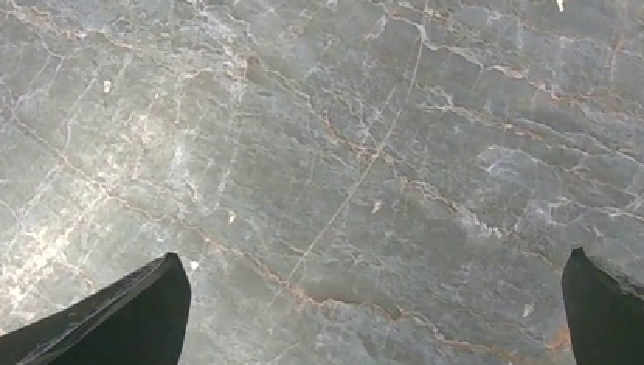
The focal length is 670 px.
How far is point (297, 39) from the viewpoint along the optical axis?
275 mm

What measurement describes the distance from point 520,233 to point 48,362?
0.206 meters

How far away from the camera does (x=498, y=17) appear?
269 millimetres

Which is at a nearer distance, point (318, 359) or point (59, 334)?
point (59, 334)

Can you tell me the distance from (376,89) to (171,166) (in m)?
0.088

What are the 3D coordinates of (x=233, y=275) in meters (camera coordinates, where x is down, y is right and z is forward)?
(0.037, -0.034, 0.269)

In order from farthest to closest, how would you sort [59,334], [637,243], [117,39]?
[117,39], [637,243], [59,334]

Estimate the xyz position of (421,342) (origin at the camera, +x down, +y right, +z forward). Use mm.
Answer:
(63, 40, 262)

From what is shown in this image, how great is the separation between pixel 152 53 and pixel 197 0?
0.028m

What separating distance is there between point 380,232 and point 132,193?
0.328 feet

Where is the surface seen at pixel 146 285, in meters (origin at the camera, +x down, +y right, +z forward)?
(0.019, -0.032, 0.127)

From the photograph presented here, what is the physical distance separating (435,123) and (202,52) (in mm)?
98

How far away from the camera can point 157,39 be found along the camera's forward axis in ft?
0.914

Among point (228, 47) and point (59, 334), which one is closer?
point (59, 334)

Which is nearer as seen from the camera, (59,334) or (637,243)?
(59,334)

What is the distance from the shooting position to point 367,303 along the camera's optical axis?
26.4cm

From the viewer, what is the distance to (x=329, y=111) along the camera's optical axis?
0.271 metres

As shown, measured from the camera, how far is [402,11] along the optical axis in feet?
0.893

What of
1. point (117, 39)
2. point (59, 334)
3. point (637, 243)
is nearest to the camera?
point (59, 334)

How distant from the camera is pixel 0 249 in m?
0.277

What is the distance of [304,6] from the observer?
275 millimetres

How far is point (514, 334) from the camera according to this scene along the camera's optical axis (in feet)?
0.850

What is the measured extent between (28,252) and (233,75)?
0.352 feet
